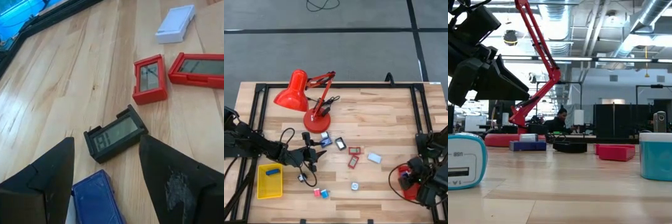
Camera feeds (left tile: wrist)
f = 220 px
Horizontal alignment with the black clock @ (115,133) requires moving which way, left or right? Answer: Right.
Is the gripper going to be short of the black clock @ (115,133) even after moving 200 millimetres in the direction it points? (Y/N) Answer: N
